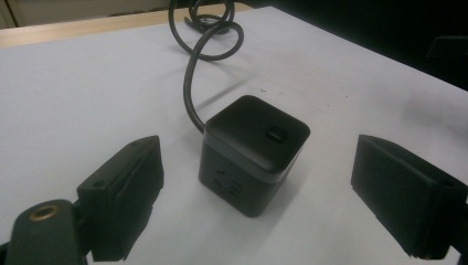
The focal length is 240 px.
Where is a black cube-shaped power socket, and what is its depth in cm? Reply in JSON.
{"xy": [254, 149], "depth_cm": 14.7}
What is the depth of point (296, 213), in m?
0.187
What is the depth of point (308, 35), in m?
0.483
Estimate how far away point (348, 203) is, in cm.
20.4
